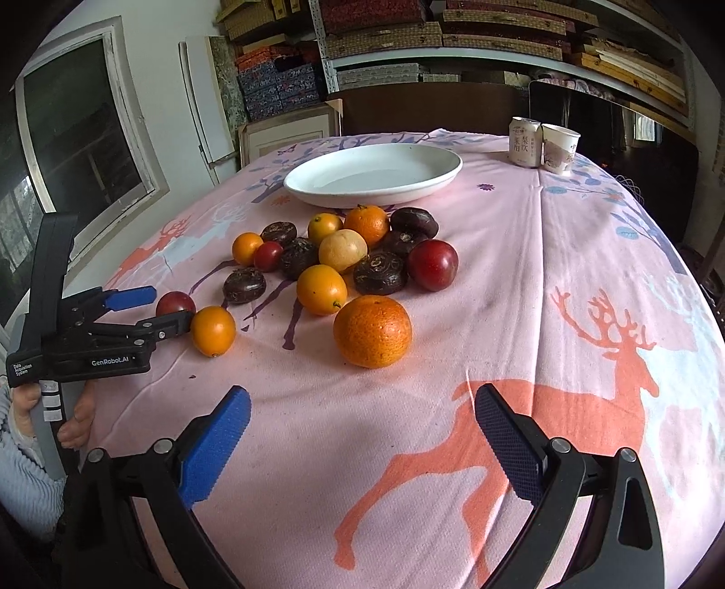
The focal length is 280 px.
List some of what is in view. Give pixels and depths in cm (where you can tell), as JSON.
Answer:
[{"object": "can", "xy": [524, 141], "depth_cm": 36.2}, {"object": "white plate", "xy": [444, 174]}, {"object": "paper cup", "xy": [559, 147], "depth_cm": 32.5}, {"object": "big orange", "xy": [372, 330], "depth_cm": 14.8}]

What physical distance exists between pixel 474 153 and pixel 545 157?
0.143m

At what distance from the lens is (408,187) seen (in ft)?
0.893

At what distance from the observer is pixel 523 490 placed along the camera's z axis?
0.061 meters

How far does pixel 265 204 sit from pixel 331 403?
35.7 cm

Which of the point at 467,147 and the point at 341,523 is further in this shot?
the point at 467,147

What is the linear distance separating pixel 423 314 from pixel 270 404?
121 mm

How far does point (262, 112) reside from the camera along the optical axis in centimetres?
127.8

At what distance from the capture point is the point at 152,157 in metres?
0.919

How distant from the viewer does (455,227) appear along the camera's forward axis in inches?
10.76

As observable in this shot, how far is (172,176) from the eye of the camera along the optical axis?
1.054 meters

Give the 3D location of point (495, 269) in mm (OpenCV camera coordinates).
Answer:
(112, -34, 218)

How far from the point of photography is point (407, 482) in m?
0.116

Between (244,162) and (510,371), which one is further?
(244,162)

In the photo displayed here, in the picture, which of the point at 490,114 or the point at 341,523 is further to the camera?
the point at 490,114

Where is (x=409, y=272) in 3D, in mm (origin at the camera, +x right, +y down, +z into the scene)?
(34, -28, 209)

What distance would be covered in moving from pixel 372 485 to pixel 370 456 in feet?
0.052

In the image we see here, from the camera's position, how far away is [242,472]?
0.127m
